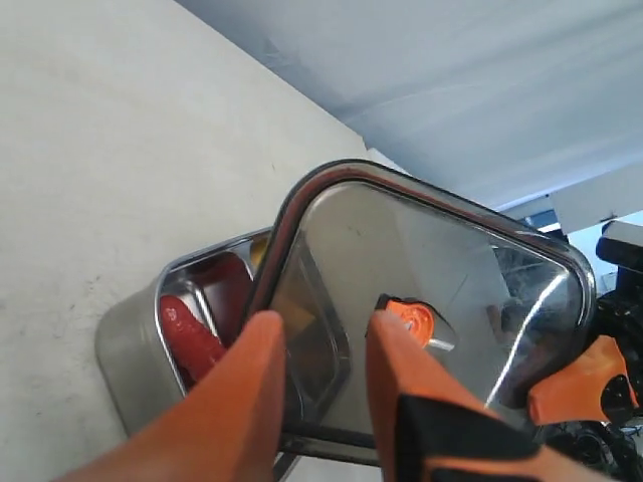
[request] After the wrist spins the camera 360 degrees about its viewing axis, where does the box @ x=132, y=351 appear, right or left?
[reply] Left.
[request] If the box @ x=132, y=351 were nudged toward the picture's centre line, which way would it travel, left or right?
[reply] Right.
